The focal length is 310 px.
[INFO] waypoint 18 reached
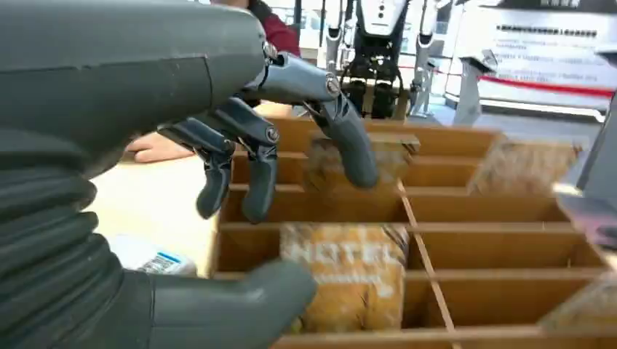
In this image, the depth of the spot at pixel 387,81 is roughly 1.70 meters.
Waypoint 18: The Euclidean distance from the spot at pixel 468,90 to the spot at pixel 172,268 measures 2.56 meters.
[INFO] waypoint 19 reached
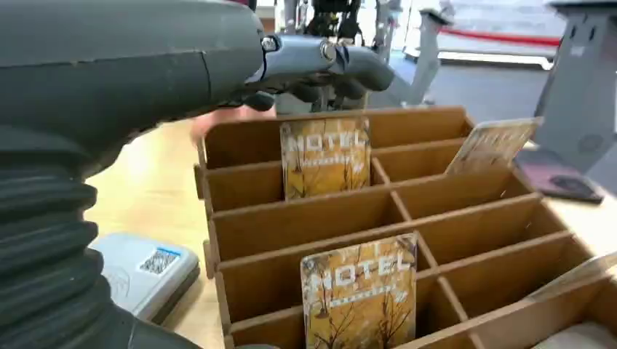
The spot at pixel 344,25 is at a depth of 1.63 meters.
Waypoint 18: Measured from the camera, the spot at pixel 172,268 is 0.22 meters away.
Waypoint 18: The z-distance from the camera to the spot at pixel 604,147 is 1.09 meters.
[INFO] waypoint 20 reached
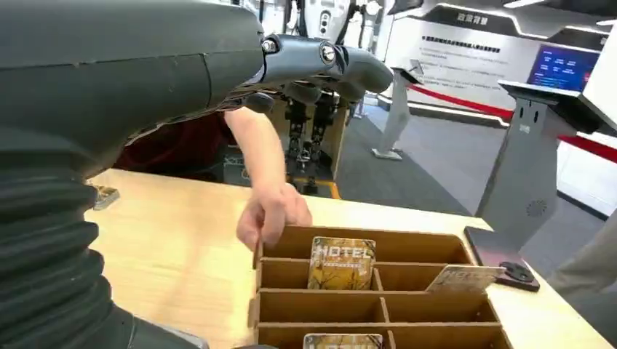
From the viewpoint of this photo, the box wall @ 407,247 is 0.30 meters away.
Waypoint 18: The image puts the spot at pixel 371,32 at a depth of 1.53 meters.
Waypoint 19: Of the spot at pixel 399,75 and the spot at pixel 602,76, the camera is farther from the spot at pixel 399,75.
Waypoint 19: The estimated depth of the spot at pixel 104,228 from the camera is 0.29 meters.
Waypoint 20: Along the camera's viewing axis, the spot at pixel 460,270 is 0.24 meters out.
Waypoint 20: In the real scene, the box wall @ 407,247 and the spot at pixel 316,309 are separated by 0.11 meters, point to point.
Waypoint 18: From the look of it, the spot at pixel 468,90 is 2.33 meters from the camera.
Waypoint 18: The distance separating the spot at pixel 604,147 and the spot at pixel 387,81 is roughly 0.97 meters.
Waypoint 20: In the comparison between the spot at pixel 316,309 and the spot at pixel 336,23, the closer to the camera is the spot at pixel 316,309.
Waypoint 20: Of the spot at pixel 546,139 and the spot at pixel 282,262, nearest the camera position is the spot at pixel 282,262.
